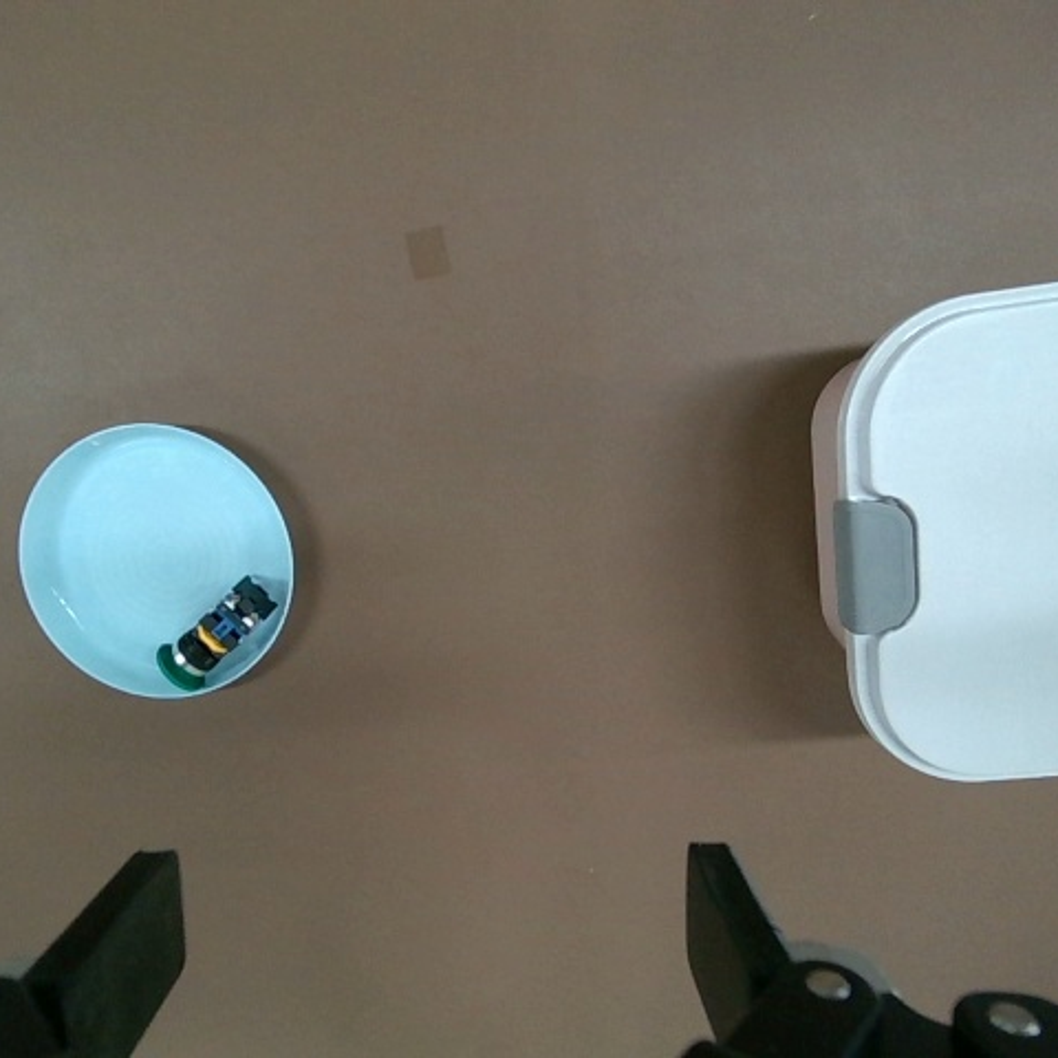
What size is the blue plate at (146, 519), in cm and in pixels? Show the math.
True size ≈ 18.3 cm
Edges: (20, 562), (292, 562)
Size in pixels = 292 - 20 = 272 px
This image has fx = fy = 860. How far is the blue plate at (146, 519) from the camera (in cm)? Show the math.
Distance from the camera = focal length * true size / size in pixels = 860 * 18.3 / 272 = 57.9 cm
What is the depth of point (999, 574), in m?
0.40
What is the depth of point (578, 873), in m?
0.60
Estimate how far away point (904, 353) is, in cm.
38.7
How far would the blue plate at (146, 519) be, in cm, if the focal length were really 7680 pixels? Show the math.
Distance from the camera = focal length * true size / size in pixels = 7680 * 18.3 / 272 = 516.7 cm
